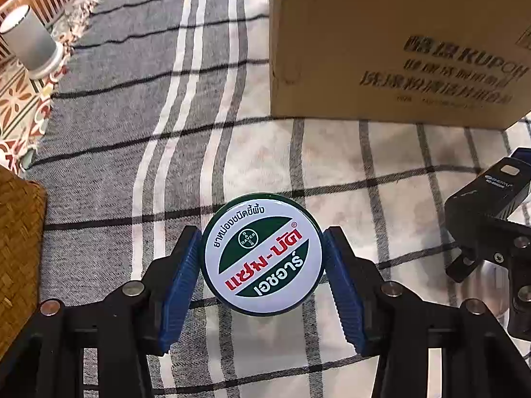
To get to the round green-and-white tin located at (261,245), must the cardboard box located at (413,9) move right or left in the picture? left
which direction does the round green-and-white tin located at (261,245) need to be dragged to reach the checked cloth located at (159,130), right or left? left
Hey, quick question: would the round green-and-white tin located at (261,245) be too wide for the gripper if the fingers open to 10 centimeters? no
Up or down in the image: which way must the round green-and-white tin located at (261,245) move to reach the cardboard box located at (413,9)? up
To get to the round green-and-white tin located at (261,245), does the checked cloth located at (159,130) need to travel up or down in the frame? down
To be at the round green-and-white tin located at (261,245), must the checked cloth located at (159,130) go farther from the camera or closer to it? closer
